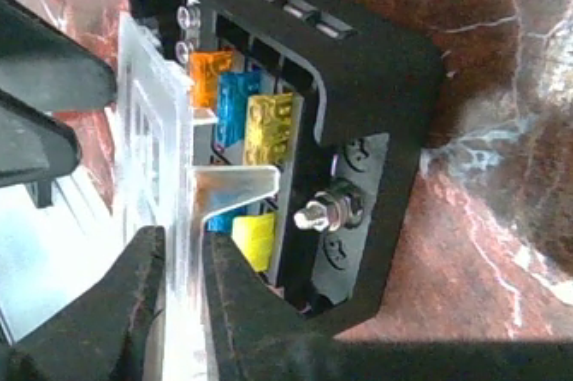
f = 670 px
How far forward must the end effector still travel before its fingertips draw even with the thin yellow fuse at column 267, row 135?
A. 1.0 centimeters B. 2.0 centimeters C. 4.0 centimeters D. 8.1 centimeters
B
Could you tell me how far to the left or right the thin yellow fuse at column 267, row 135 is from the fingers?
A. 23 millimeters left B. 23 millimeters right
B
